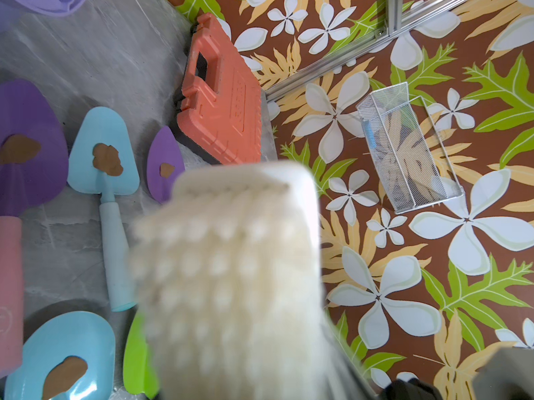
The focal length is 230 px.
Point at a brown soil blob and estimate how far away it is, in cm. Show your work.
Pixel: (107, 163)
Endpoints: (102, 171), (114, 148)
Apparent size = √((114 − 102)² + (171 − 148)²) = 26 px
Physical size ≈ 2.8 cm
Distance from the camera = focal length × physical size / apparent size = 230 × 2.8 / 26 = 24.8 cm
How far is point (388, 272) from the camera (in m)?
0.61
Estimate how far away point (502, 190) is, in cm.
50.3
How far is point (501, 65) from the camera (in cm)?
51.6
